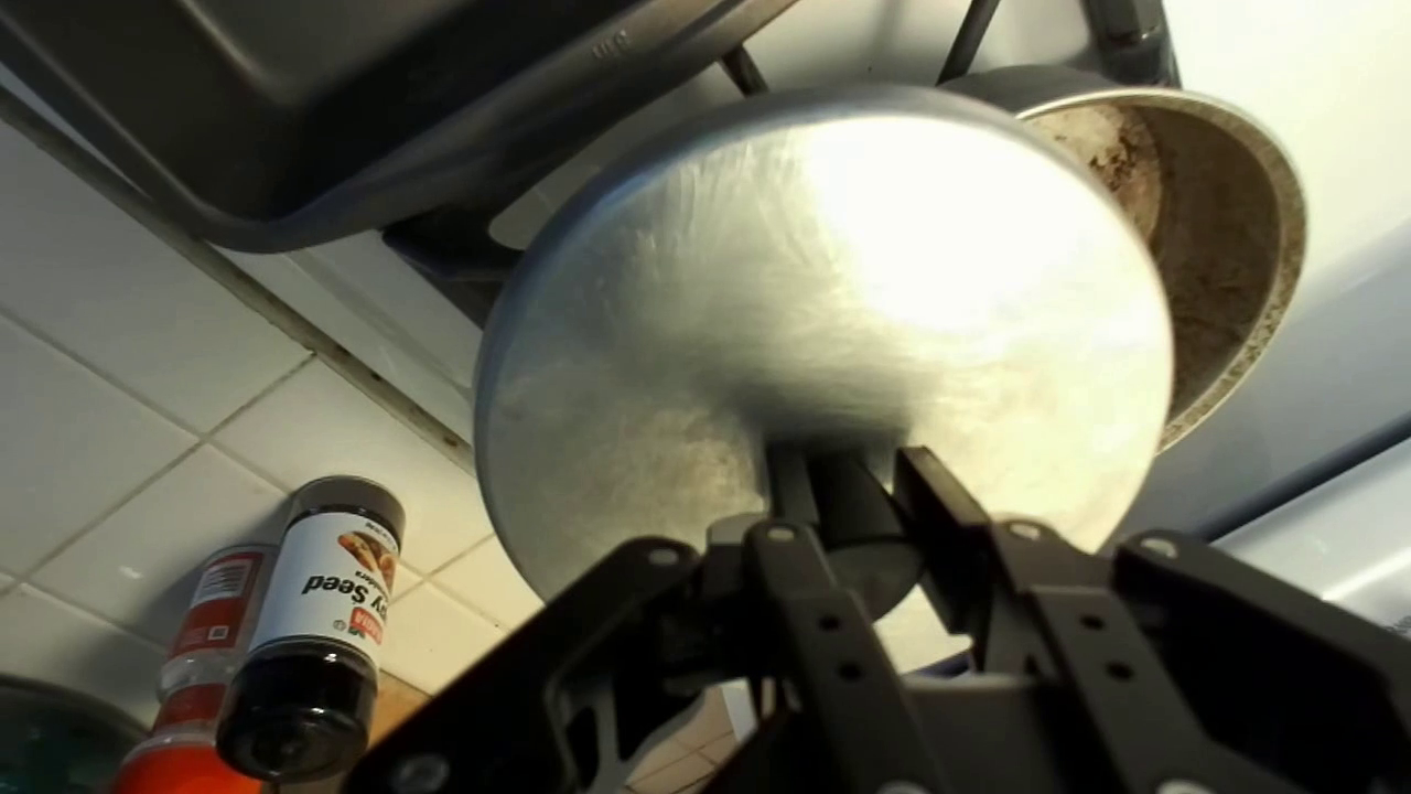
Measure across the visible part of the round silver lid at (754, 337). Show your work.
Actual size ≈ 13.5 cm
Opposite edges: (479, 364), (1164, 298)
Size in the image = √((1164 − 479)² + (364 − 298)²) = 688 px
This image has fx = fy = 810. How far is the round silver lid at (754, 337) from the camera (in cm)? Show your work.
Depth = focal length × actual size ÷ size in the image = 810 × 13.5 ÷ 688 = 15.9 cm
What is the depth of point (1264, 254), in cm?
25.8
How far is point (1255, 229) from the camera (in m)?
0.257
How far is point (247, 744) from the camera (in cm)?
25.5
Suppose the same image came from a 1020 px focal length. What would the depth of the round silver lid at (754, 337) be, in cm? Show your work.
Depth = focal length × actual size ÷ size in the image = 1020 × 13.5 ÷ 688 = 20.0 cm
